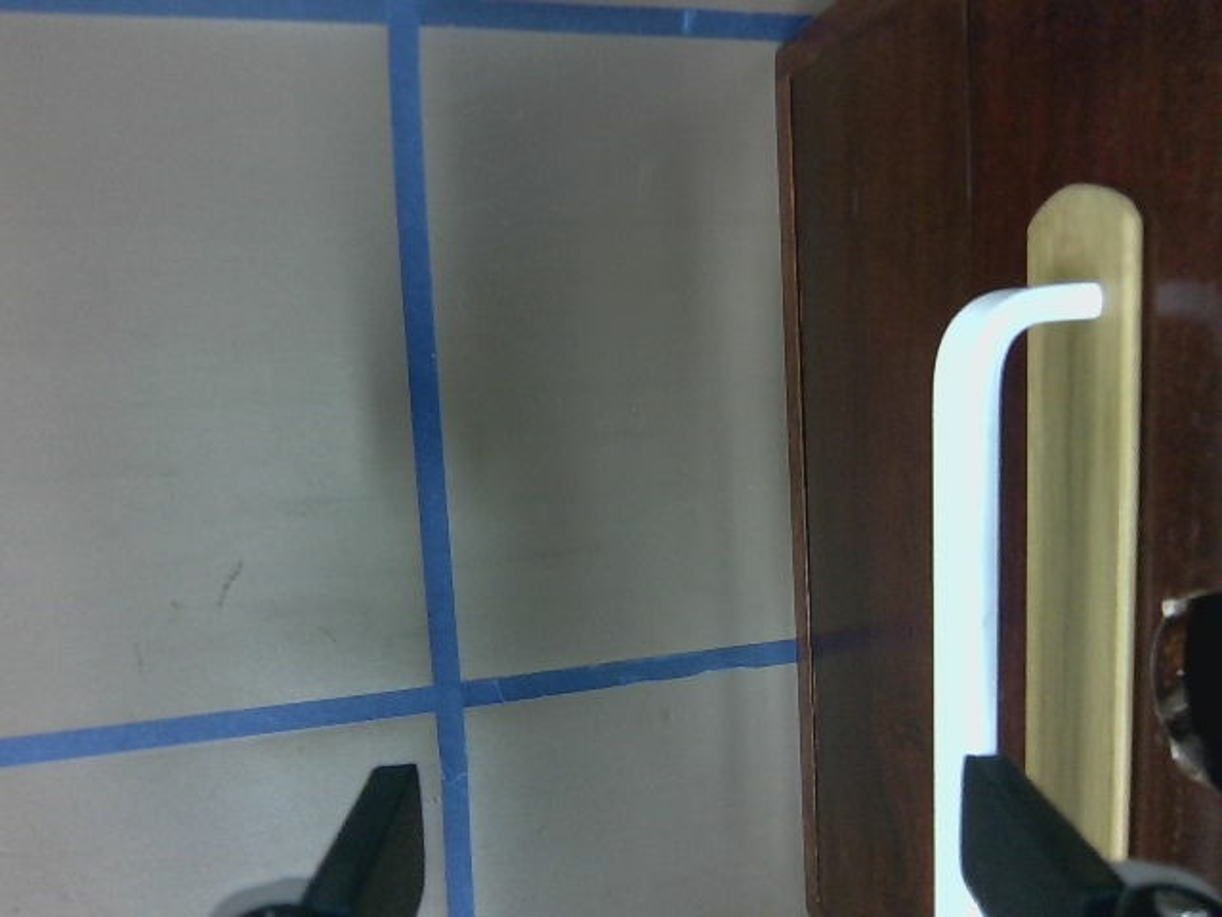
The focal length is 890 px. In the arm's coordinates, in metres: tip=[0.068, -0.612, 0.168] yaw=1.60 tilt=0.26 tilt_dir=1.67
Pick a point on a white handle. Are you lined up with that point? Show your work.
White handle: at (982, 333)
Where the gripper would land: (534, 576)
Offset right in the image ≈ 0.065 m
Offset up in the image ≈ 0.080 m
Image right, in the arm's axes = (cos(yaw), sin(yaw)) = (cos(1.60), sin(1.60)) = (-0.029, 1.000)
Image up, in the arm's axes = (-sin(yaw), cos(yaw)) = (-1.000, -0.029)
Move = offset right × image right + offset up × image up = 0.065 × (-0.029, 1.000) + 0.080 × (-1.000, -0.029) = (-0.082, 0.063) m
New position = tip + move = (0.068, -0.612) + (-0.082, 0.063) = (-0.014, -0.549) m
Distance to move = √((-0.082)² + 0.063²) = 0.103 m
Lined up (within 0.02 m)? 0.103 ≥ 0.02, so no
